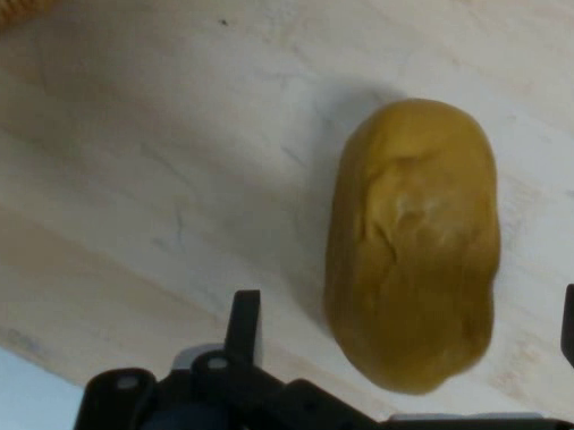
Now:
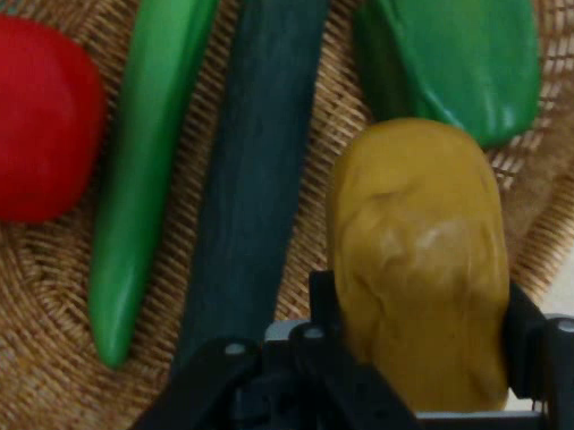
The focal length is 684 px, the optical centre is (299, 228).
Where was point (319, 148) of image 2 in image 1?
out of view
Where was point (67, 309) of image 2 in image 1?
out of view
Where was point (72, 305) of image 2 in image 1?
out of view
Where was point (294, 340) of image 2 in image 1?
on the gripper
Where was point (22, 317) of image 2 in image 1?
out of view
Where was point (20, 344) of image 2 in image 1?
out of view
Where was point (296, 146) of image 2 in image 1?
out of view
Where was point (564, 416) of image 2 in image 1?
on the gripper
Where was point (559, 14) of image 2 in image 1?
out of view
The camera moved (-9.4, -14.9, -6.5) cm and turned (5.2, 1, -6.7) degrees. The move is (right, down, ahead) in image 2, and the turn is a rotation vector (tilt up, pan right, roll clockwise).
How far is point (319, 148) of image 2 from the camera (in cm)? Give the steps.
Same point in image 1: out of view, so can't triangulate
Estimated depth ~ 31.0 cm
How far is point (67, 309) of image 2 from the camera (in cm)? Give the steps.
Same point in image 1: out of view, so can't triangulate
Estimated depth ~ 29.1 cm
